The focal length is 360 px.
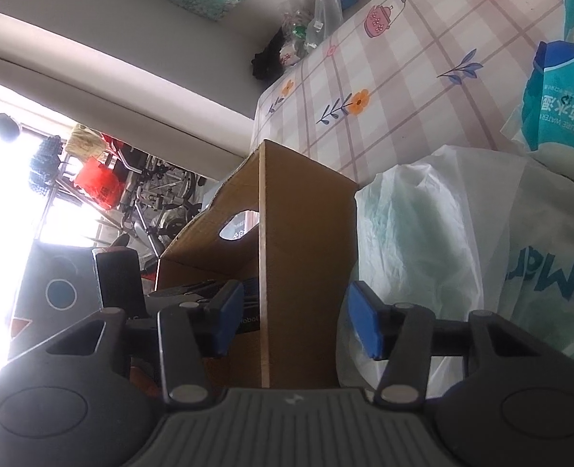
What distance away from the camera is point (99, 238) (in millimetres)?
3070

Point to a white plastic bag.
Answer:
[481, 248]

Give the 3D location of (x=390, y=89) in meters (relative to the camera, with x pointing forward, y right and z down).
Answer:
(0.366, 0.116, -0.160)

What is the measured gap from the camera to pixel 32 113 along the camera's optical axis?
268.0 centimetres

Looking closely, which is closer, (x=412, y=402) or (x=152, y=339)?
(x=412, y=402)

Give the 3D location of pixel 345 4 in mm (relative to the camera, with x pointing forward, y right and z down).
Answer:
(1507, 287, -1135)

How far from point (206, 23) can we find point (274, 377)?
2.216 metres

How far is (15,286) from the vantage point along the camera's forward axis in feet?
7.764

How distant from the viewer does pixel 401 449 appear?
46 mm

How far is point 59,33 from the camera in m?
1.282

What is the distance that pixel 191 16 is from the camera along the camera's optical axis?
1.823 meters

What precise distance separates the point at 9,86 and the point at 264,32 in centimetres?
157.2

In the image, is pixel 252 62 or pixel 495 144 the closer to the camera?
pixel 495 144

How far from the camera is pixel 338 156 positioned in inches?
16.35

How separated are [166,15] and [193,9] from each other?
0.201 meters

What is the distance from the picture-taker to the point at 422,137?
313 mm

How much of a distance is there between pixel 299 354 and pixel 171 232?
2.488m
